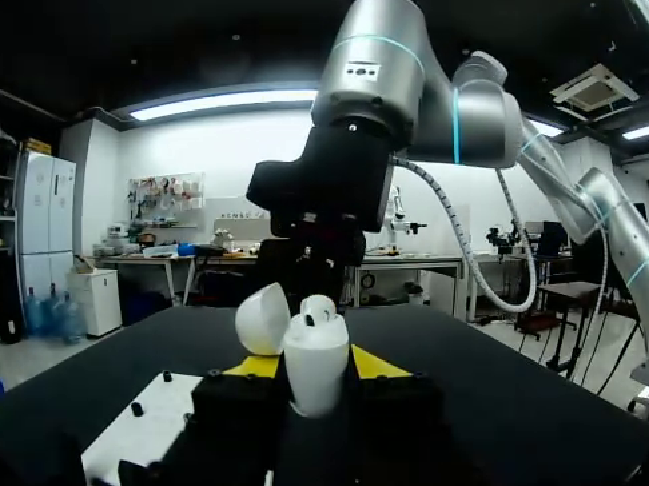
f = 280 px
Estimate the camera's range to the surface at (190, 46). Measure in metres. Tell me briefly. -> It's about 2.45 m away.
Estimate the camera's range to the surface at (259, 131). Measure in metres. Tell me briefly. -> It's about 3.13 m away.
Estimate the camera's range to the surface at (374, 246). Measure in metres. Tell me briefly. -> It's about 2.95 m away.
